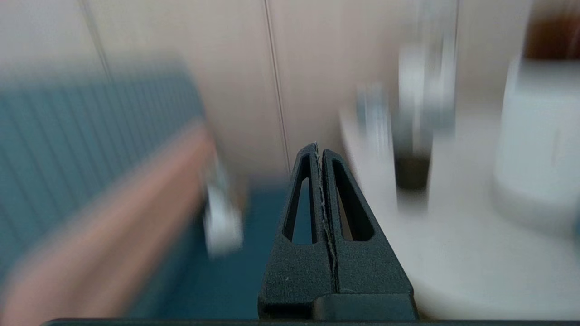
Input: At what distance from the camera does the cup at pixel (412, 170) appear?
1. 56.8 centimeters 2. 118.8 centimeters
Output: 1
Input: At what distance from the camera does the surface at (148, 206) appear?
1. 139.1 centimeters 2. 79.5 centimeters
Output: 2
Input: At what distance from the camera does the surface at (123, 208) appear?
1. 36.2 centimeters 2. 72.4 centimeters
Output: 2
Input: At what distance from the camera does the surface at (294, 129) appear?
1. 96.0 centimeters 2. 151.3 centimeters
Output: 2
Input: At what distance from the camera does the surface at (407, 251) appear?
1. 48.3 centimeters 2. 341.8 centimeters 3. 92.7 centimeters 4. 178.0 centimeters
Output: 1
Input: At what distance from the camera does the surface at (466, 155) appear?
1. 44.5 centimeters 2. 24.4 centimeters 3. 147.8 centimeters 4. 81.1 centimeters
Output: 4
